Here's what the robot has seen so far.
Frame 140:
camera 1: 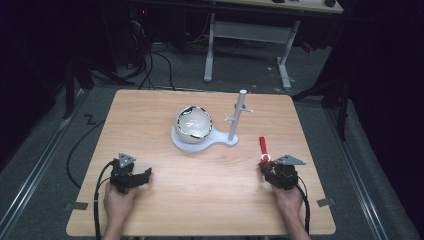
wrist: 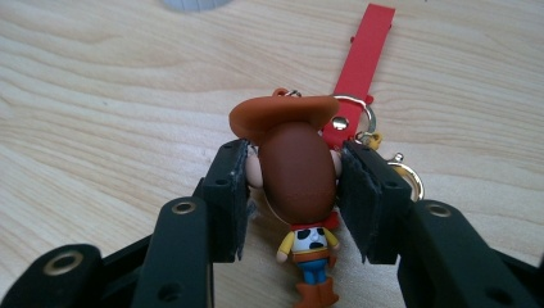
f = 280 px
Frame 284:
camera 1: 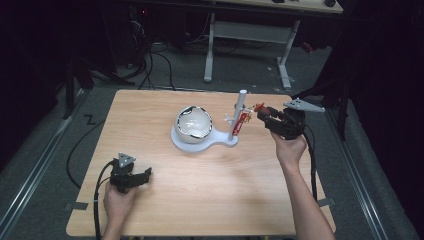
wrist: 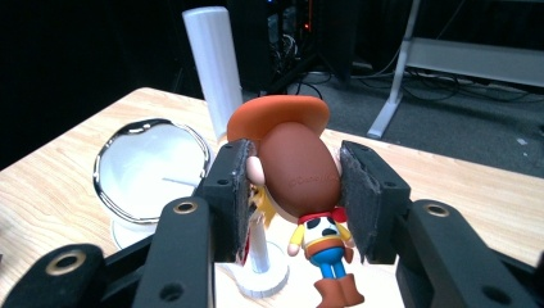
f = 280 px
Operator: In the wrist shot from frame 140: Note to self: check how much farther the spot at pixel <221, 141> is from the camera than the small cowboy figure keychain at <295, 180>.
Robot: Roughly 4.8 centimeters.
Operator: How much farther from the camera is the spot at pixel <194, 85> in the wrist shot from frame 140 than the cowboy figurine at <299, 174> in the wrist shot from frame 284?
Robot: 5.3 centimeters.
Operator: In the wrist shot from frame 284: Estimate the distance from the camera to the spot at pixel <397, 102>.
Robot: Roughly 160.7 centimeters.
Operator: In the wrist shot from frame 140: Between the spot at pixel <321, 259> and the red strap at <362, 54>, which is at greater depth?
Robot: The red strap at <362, 54>.
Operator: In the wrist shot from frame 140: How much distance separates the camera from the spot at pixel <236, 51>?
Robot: Roughly 16.2 centimeters.
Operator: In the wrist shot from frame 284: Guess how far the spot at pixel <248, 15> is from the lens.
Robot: Roughly 145.9 centimeters.
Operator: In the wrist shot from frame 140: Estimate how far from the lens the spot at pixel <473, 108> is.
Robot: Roughly 14.3 centimeters.
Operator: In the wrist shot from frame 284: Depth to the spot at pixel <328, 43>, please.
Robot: Roughly 178.6 centimeters.
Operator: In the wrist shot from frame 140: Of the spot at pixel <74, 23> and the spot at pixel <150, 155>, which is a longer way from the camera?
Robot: The spot at pixel <74, 23>.
